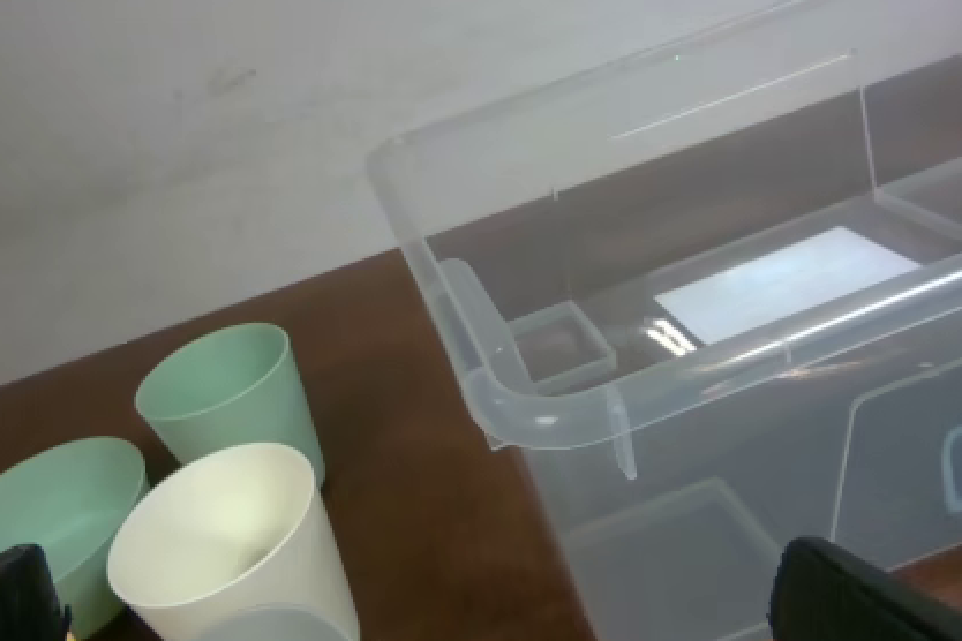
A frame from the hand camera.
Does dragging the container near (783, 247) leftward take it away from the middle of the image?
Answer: No
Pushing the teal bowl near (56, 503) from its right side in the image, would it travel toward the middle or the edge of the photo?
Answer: The edge
